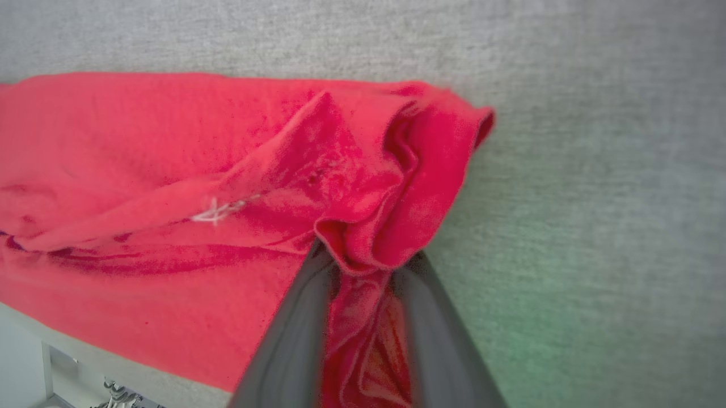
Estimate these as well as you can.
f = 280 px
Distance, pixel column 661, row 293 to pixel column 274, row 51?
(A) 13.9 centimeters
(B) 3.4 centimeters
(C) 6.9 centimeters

A

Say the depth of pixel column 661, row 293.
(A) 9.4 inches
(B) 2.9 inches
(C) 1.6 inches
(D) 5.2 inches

B

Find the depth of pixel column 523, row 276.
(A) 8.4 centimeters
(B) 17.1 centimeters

A

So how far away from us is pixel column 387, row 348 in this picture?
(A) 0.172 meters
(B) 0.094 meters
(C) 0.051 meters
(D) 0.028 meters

B

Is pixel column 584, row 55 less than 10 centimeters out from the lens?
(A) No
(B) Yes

B

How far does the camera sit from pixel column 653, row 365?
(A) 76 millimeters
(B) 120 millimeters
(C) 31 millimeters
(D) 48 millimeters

A

